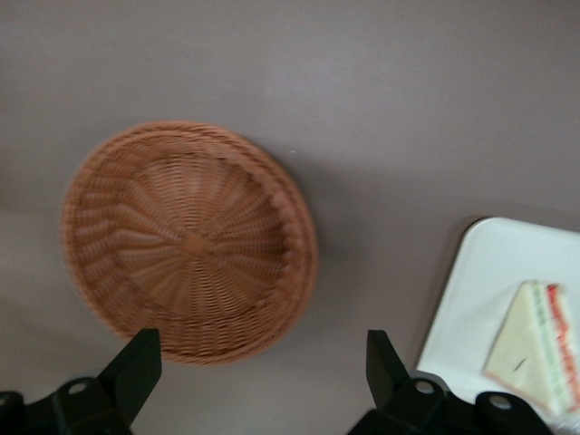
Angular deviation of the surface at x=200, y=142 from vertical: 29 deg
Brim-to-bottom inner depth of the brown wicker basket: 2 inches
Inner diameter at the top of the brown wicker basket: 11 inches
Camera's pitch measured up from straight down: 16 deg
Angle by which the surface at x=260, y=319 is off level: 51 deg
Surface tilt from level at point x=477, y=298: 1 deg
